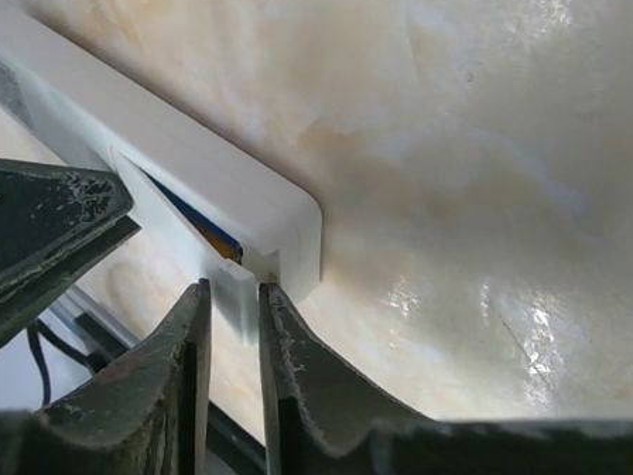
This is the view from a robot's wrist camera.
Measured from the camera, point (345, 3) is 4 inches away.
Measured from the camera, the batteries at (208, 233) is 6 inches away.
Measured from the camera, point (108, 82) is 7 inches away.
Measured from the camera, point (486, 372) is 5 inches away.
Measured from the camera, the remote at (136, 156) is 6 inches away.
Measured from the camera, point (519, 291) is 5 inches away.
